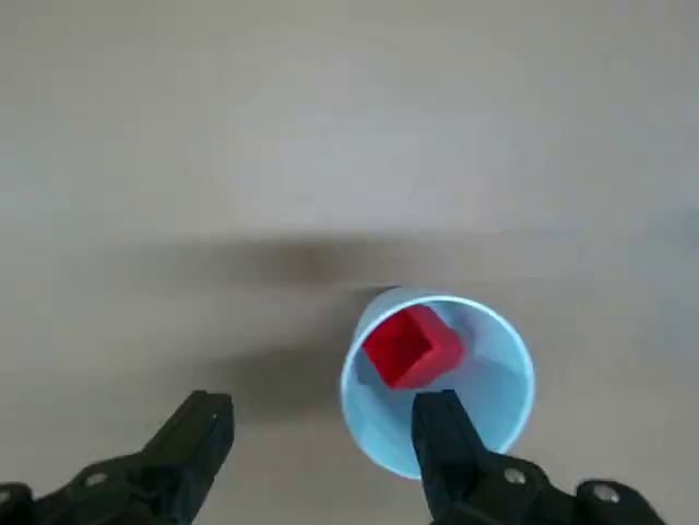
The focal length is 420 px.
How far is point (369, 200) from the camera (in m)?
0.239
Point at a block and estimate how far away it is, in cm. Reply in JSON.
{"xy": [410, 345], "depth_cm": 19.5}
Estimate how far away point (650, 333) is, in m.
0.256
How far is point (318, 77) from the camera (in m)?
0.229
